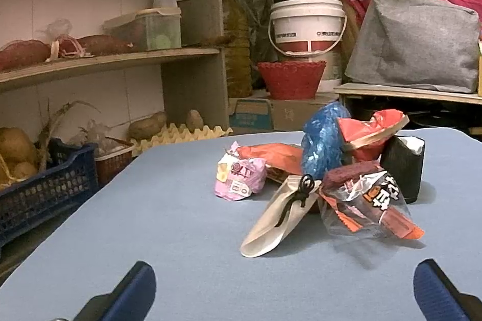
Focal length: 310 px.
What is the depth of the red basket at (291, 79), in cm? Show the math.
True size ≈ 18.0 cm
Edge pixels: (264, 80), (319, 80)
Size in the image = 319 - 264 = 55 px
Distance = focal length × true size / size in the image = 310 × 18.0 / 55 = 101.5 cm
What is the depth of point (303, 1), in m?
1.06
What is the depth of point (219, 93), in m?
0.98
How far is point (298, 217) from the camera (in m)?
0.28
